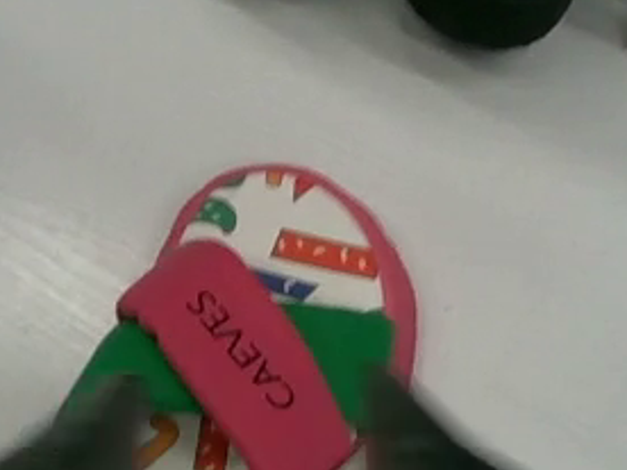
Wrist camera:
Nearer to camera: the spot at pixel (x=285, y=457), or the spot at pixel (x=182, y=214)?
=> The spot at pixel (x=285, y=457).
For this image, determine the depth of the spot at pixel (x=42, y=121).
=> Approx. 403 mm.
The spot at pixel (x=182, y=214) is how far from the spot at pixel (x=285, y=457)?
=> Approx. 123 mm.
How far into the scene is the spot at pixel (x=391, y=53), counting from the camera?
=> Approx. 419 mm.
Estimate the camera's range to the spot at pixel (x=7, y=282).
=> Approx. 375 mm.
Tell me how far into the scene the spot at pixel (x=419, y=85) sits, measured from the camera.
=> Approx. 413 mm.
Along the viewing direction, how far away is the spot at pixel (x=169, y=116)?
=> Approx. 405 mm.
how far the spot at pixel (x=391, y=53) from the spot at pixel (x=42, y=121)
=> Approx. 162 mm.
